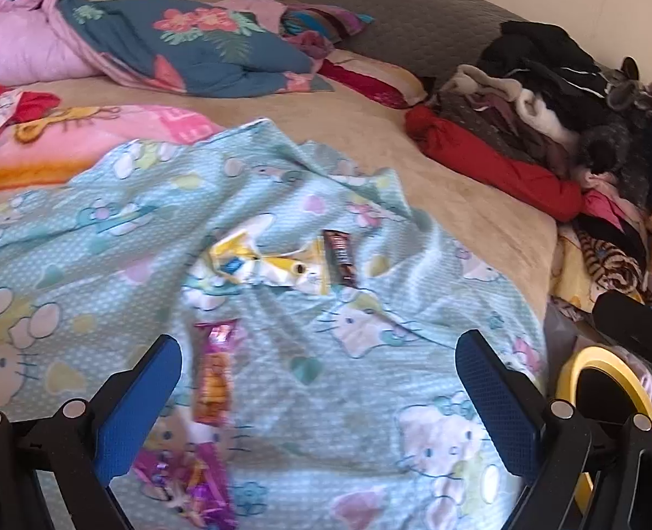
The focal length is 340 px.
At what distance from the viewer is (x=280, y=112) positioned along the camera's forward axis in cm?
72.2

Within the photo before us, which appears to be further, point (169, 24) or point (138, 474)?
point (169, 24)

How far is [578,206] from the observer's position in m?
0.757

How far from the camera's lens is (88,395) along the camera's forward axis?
17.4 centimetres

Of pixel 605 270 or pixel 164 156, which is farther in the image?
pixel 605 270

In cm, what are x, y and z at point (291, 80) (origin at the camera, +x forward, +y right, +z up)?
(85.2, -9.4, 52.1)

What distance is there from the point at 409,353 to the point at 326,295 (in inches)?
3.76

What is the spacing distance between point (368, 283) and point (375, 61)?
1.324 meters

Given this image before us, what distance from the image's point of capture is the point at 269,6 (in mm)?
1080

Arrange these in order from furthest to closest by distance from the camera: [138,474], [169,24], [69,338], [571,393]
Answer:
[169,24]
[571,393]
[69,338]
[138,474]

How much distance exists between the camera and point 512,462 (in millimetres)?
68

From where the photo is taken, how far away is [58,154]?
28.7 cm

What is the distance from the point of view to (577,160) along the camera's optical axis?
0.768 m

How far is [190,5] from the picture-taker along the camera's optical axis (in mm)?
664

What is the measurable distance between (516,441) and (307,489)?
15.8 centimetres

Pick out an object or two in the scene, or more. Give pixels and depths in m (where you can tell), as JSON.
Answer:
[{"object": "yellow-rimmed bin", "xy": [606, 392]}, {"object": "orange wrapper", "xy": [214, 370], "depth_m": 0.220}, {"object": "purple wrapper", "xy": [194, 491], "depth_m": 0.148}, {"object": "bed", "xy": [432, 183], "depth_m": 0.652}, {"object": "dark brown wrapper", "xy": [339, 258], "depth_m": 0.348}, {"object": "yellow-and-white wrapper", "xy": [267, 267], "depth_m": 0.290}]

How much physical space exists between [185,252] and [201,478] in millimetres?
196

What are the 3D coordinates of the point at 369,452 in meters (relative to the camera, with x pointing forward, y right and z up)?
(0.214, 0.032, -0.134)
